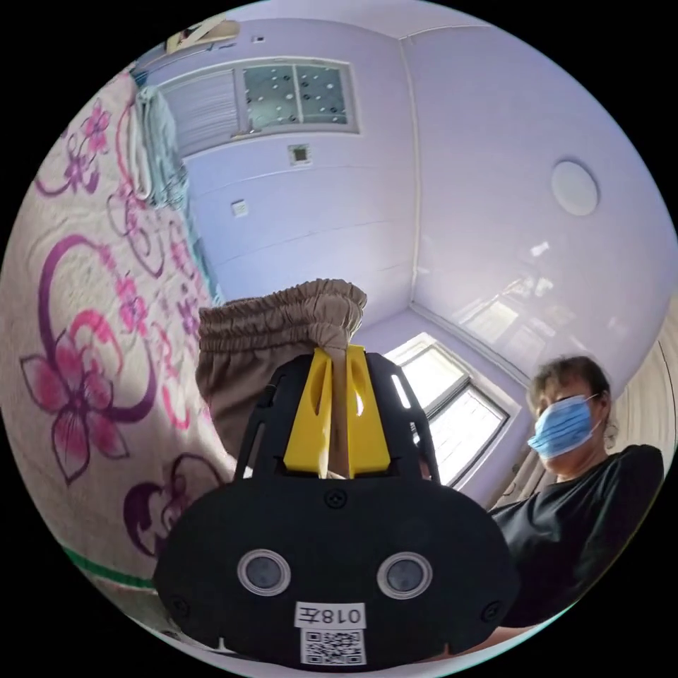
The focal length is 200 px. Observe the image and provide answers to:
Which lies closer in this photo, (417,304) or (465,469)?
(465,469)

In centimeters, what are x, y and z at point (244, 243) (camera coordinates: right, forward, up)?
(-115.3, 201.8, 120.6)

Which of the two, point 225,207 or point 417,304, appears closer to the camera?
point 225,207

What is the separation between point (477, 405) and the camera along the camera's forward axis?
279.1 centimetres

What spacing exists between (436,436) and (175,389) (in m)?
3.00

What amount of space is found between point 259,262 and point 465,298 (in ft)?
11.11

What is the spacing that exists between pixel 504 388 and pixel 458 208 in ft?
9.95

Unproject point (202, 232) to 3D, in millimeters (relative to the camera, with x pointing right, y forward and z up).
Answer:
(-1542, 1675, 1245)

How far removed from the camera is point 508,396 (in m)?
2.51

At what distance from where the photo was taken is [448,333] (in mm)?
3682

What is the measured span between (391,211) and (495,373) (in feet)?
10.82

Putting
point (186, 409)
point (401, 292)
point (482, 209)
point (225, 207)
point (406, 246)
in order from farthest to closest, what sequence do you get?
1. point (401, 292)
2. point (406, 246)
3. point (482, 209)
4. point (225, 207)
5. point (186, 409)

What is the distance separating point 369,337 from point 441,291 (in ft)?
5.58

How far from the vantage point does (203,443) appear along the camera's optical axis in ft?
1.49

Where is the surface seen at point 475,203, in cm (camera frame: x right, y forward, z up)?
(201.8, 210.6, 211.2)

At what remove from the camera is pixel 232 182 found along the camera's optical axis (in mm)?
1540

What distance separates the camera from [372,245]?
2976mm

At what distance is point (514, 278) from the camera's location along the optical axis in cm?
217.9

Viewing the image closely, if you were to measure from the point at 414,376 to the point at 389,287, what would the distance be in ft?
5.77

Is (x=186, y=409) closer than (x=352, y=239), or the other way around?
(x=186, y=409)

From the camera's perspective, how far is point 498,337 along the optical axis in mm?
2832

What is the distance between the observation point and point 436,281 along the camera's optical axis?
3.49m

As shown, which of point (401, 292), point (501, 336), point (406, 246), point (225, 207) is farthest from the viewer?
point (401, 292)
